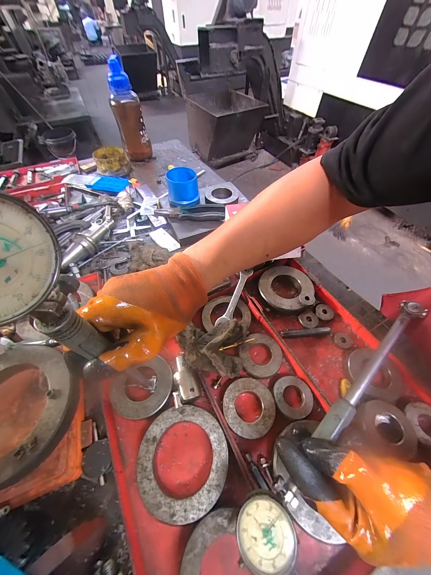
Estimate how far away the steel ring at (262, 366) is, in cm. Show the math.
Edge pixels: (261, 333), (261, 379)
Physical size ≈ 8.1 cm
Apparent size = 379 - 333 = 46 px
Focal length ≈ 200 px
Depth = focal length * physical size / apparent size = 200 * 8.1 / 46 = 35.2 cm
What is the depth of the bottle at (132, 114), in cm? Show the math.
Edge pixels: (110, 56), (144, 161)
Physical size ≈ 41.1 cm
Apparent size = sqrt((144 - 110)^2 + (161 - 56)^2) = 110 px
Depth = focal length * physical size / apparent size = 200 * 41.1 / 110 = 74.7 cm
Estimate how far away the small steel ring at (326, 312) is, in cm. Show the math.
Edge pixels: (315, 313), (334, 313)
Physical size ≈ 3.9 cm
Apparent size = 334 - 315 = 19 px
Depth = focal length * physical size / apparent size = 200 * 3.9 / 19 = 41.1 cm
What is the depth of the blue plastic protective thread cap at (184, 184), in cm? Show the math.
Edge pixels: (182, 167), (182, 206)
Physical size ≈ 11.3 cm
Apparent size = 206 - 167 = 39 px
Depth = focal length * physical size / apparent size = 200 * 11.3 / 39 = 57.9 cm
